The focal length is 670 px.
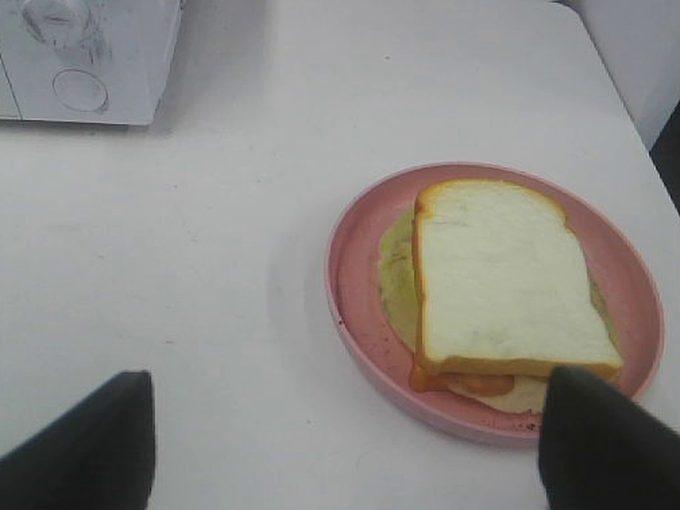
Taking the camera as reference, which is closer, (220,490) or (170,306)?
(220,490)

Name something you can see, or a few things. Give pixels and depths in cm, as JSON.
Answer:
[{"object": "round pink plate", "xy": [356, 259], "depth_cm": 44.2}, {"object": "white wall panel", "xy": [646, 14], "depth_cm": 57.1}, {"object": "sandwich", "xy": [501, 281], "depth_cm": 39.0}]

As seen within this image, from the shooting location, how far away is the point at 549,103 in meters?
0.591

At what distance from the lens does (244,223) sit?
0.471 m

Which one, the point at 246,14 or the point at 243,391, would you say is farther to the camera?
the point at 246,14

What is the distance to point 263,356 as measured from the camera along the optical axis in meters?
0.406

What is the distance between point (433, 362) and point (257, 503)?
0.382 feet

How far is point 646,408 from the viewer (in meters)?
0.406

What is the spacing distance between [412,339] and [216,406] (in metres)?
0.117

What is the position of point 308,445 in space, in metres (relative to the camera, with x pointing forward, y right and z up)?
(0.373, -0.017, -0.105)

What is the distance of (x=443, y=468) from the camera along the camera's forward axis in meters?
0.371

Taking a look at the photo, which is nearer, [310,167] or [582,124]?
[310,167]

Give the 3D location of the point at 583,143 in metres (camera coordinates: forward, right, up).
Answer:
(0.558, 0.202, 0.093)

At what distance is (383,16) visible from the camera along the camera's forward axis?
0.656 metres

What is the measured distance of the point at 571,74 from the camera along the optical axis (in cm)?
62.0

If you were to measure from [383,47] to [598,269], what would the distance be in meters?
0.296

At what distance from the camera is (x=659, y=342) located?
1.308ft

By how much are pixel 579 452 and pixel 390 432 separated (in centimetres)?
28.5
